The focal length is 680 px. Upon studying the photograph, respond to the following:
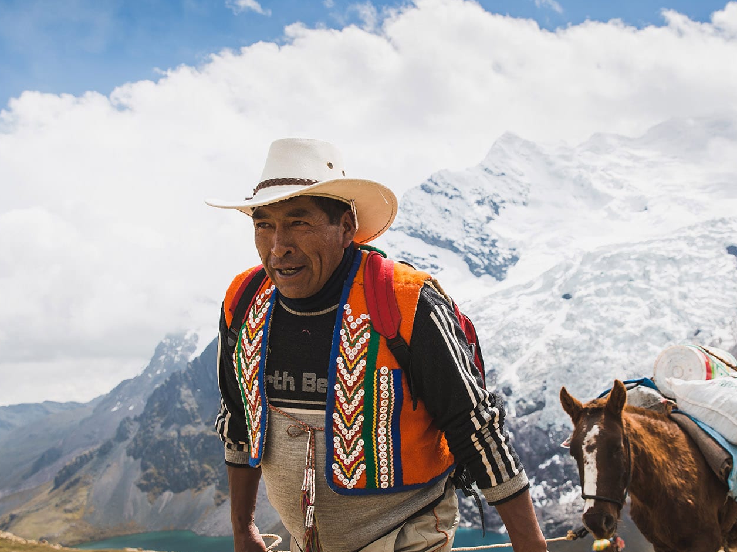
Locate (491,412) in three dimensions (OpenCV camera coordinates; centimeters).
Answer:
(46, 51, 247)

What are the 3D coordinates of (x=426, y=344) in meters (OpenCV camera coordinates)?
(0.22, 0.26, 2.48)

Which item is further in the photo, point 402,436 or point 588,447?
point 588,447

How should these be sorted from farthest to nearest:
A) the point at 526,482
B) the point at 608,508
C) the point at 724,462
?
the point at 724,462, the point at 608,508, the point at 526,482

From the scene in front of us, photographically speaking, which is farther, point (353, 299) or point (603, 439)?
point (603, 439)

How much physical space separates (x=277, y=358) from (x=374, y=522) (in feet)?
2.52

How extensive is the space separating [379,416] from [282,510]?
28.7 inches

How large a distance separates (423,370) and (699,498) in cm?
392

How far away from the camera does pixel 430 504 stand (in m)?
2.61

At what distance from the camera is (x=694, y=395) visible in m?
5.98

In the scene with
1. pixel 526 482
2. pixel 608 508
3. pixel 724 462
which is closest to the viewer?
pixel 526 482

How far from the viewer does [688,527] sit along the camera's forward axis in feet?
16.7

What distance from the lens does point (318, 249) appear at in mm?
2738

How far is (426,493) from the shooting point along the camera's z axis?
8.59 ft

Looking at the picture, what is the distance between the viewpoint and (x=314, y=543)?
2.71 metres

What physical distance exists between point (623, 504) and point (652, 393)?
1.73m

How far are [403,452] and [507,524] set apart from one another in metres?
0.47

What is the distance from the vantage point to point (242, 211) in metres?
2.96

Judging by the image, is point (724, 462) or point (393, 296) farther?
point (724, 462)

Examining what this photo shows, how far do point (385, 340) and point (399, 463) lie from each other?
1.53ft

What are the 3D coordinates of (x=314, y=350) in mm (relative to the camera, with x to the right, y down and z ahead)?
(-211, 303, 2738)

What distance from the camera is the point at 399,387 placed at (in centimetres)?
253

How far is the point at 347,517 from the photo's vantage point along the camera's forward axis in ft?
8.64
